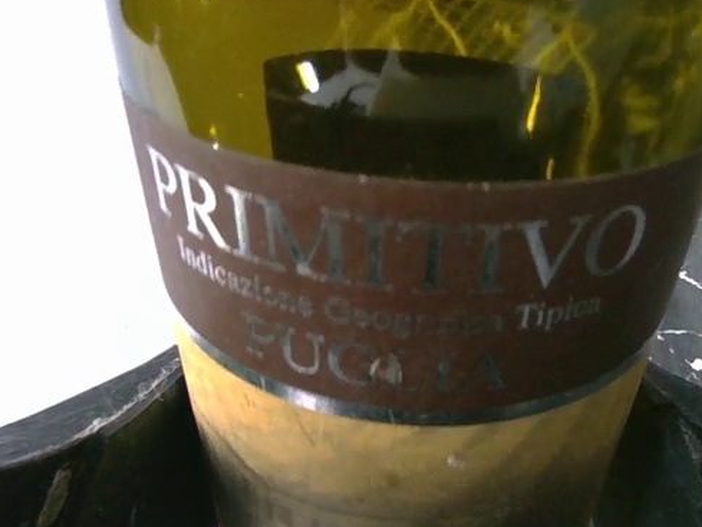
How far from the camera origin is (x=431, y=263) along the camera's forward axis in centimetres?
5.5

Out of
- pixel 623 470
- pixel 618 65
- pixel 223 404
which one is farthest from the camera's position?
pixel 623 470

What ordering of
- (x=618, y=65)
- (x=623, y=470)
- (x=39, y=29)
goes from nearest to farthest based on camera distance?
(x=618, y=65) < (x=623, y=470) < (x=39, y=29)

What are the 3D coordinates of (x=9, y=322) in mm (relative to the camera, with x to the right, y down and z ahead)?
(-298, 52, 577)

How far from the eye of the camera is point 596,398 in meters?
0.070

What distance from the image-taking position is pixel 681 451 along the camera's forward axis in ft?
0.262

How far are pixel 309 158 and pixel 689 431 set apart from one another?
0.064m

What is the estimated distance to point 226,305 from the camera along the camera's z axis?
65 millimetres

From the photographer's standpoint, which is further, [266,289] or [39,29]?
[39,29]

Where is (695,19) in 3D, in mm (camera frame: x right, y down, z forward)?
(30, -21, 50)

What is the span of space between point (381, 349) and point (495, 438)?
0.018 metres

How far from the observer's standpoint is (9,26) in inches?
22.02

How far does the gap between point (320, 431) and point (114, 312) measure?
57.7 centimetres

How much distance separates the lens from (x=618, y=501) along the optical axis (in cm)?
10.4

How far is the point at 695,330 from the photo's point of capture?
285 mm

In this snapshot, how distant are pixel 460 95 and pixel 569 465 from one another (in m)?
0.050

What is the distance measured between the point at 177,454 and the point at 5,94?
559mm

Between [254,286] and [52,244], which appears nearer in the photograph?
[254,286]

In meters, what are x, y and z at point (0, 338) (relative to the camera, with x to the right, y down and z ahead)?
(-0.305, 0.065, 0.576)

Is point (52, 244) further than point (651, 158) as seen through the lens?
Yes

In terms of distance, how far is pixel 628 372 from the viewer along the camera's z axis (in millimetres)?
73

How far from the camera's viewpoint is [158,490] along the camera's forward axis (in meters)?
0.099

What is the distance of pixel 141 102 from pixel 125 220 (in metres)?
0.571
